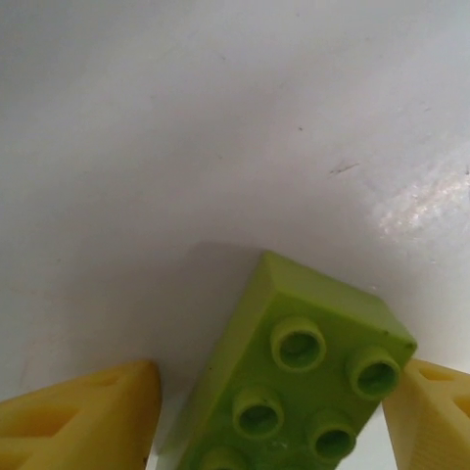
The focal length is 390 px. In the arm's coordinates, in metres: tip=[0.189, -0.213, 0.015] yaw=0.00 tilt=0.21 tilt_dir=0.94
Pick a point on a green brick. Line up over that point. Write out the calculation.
Green brick: pixel (286, 392)
Spot straight below the gripper: (269, 377)
Error right in the picture ≈ 0.000 m
Error up in the picture ≈ 0.014 m (as if seen from straight overhead; perspective puts the point's pixel below the landing spot)
Picture right, in the arm's axes = (cos(yaw), sin(yaw)) = (cos(0.00), sin(0.00)) = (1.000, 0.000)
Picture up, in the arm's axes = (-sin(yaw), cos(yaw)) = (0.000, 1.000)
Move = error right × picture right + error up × picture up = 0.000 × (1.000, 0.000) + 0.014 × (0.000, 1.000) = (0.000, 0.014) m
Goal = tip + move = (0.189, -0.213) + (0.000, 0.014) = (0.189, -0.199) m
Length of the move = √(0.000² + 0.014²) = 0.014 m
Already lined up (within 0.02 m)? 0.014 < 0.02, so yes
